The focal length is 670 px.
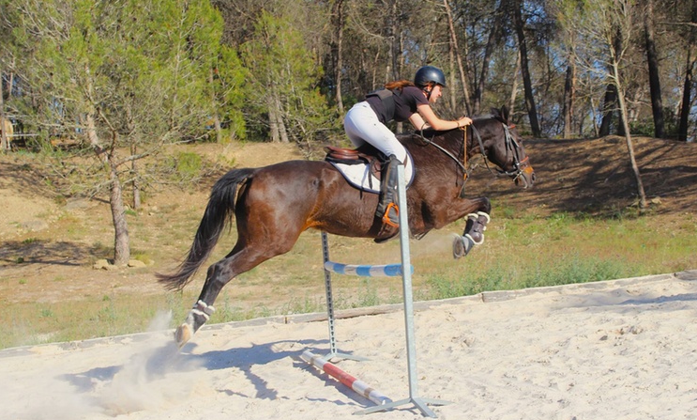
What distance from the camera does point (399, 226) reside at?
591 cm

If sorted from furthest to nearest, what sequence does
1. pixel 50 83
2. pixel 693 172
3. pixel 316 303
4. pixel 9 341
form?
pixel 693 172 → pixel 50 83 → pixel 316 303 → pixel 9 341

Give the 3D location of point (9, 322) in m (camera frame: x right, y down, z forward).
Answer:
(-6.25, 2.08, 12.63)

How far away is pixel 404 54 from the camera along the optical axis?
3758 cm

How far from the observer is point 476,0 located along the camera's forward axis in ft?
108

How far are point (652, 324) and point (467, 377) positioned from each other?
7.52 ft

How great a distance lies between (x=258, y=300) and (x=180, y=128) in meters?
9.37

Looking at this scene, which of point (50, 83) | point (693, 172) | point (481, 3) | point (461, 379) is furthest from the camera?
point (481, 3)

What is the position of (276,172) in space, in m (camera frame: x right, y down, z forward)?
(-0.66, -0.35, 6.20)

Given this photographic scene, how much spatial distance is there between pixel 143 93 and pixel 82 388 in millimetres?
13986

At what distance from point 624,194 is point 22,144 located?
2869 cm

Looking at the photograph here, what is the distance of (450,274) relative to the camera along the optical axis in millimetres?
12970

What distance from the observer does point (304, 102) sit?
88.2ft

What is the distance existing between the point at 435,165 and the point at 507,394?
7.81 ft

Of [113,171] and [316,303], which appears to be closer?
[316,303]

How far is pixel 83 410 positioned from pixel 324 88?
3232cm

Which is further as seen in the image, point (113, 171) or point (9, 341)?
point (113, 171)

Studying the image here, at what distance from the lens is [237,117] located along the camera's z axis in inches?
934

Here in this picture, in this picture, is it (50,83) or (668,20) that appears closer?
(50,83)

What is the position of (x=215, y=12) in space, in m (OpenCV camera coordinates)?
(-4.49, -6.65, 22.83)

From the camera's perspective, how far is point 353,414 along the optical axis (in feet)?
17.5

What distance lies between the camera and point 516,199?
2624cm

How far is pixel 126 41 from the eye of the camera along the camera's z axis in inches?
755
